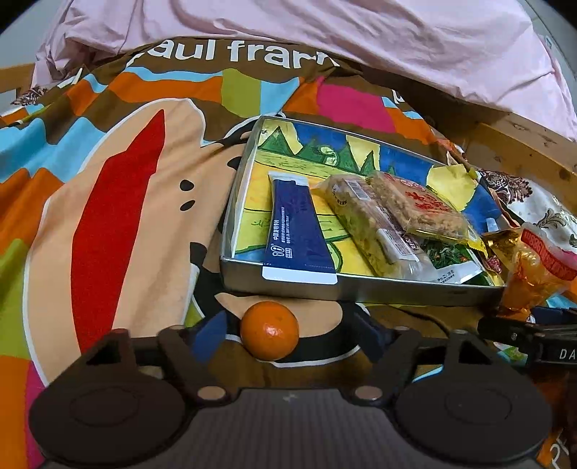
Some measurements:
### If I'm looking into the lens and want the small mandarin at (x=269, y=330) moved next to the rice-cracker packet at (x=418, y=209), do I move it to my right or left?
Left

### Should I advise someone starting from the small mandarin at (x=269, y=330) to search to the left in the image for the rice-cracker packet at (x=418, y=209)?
No

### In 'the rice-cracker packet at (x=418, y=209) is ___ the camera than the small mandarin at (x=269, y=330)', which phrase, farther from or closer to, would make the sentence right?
Farther from

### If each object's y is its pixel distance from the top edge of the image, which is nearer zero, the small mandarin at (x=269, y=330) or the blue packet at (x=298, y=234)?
The blue packet

